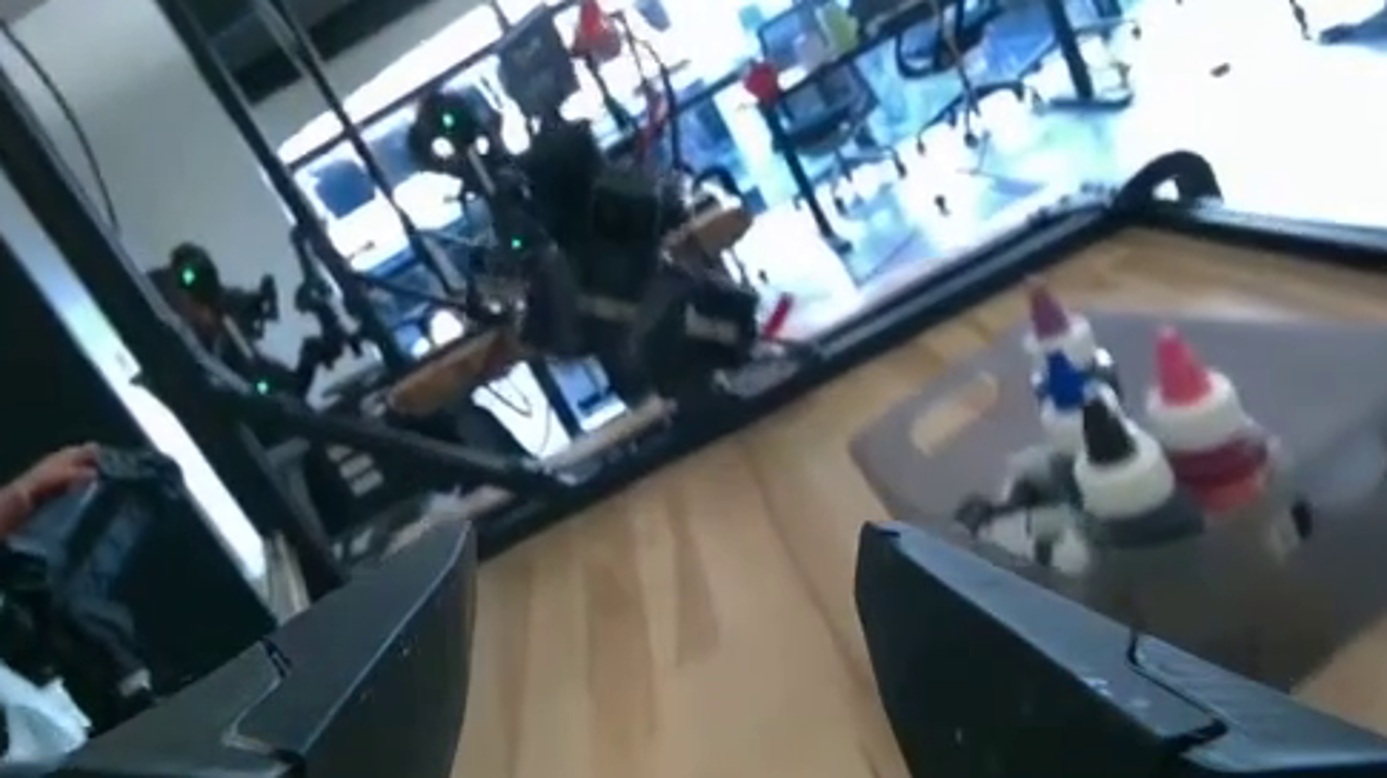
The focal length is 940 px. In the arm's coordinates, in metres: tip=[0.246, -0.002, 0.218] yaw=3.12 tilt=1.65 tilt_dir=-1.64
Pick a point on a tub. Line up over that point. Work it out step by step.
Tub: at (1345, 522)
Going straight down, the gripper lands: below the picture
Gap right in the picture: about 0.168 m
Gap up in the picture: about 0.185 m
Picture right, in the arm's axes = (cos(yaw), sin(yaw)) = (cos(3.12), sin(3.12)) = (-1.000, 0.022)
Picture up, in the arm's axes = (-sin(yaw), cos(yaw)) = (-0.022, -1.000)
Move = gap right * picture right + gap up * picture up = 0.168 * (-1.000, 0.022) + 0.185 * (-0.022, -1.000) = (-0.172, -0.181) m
Goal = tip + move = (0.246, -0.002) + (-0.172, -0.181) = (0.074, -0.183) m
Distance to move = sqrt((-0.172)^2 + (-0.181)^2) = 0.250 m
Lined up already (within 0.02 m)? 0.250 >= 0.02, so no
